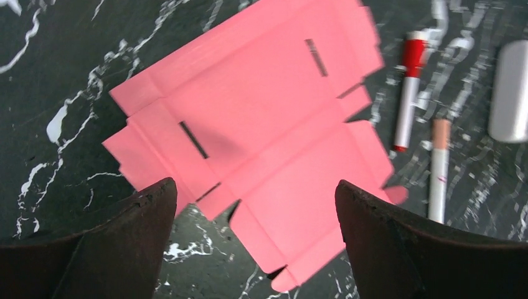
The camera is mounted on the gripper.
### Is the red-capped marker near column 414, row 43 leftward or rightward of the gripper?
It's right for the red-capped marker near column 414, row 43.

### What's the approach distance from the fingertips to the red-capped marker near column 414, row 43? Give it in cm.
The red-capped marker near column 414, row 43 is 15.2 centimetres ahead.

